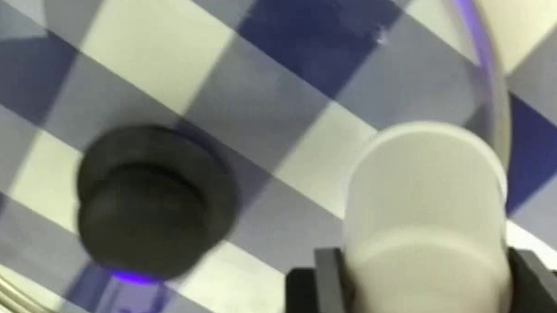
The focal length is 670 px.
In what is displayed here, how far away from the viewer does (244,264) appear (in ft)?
1.00

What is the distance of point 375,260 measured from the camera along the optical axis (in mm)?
147

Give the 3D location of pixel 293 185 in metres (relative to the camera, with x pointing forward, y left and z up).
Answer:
(0.278, -0.006, -0.012)

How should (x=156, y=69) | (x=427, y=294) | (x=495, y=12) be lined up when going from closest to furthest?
(x=427, y=294)
(x=495, y=12)
(x=156, y=69)

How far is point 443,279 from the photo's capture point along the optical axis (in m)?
0.14

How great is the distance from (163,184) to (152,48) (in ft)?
0.18

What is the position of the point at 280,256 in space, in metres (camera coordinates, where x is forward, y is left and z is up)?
(0.298, -0.001, -0.045)

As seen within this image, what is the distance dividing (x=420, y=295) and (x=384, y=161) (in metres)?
0.05

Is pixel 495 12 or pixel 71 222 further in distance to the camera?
pixel 71 222

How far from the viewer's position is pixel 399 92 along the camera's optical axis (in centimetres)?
25.0

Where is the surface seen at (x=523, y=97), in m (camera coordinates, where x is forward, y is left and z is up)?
(0.246, -0.089, 0.021)

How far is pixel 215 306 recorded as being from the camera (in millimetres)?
318

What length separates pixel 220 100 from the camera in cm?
26.2

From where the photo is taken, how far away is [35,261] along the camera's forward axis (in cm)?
31.8

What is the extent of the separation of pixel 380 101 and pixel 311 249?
3.04 inches

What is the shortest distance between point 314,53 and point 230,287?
0.404 ft

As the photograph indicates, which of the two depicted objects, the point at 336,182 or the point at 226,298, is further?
the point at 226,298

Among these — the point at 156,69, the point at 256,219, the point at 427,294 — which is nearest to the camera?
the point at 427,294

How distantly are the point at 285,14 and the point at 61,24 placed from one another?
0.08 metres

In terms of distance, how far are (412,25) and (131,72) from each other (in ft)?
0.35

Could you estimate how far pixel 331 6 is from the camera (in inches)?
9.33

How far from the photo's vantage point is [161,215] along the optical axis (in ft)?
0.76

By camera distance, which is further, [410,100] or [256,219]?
[256,219]
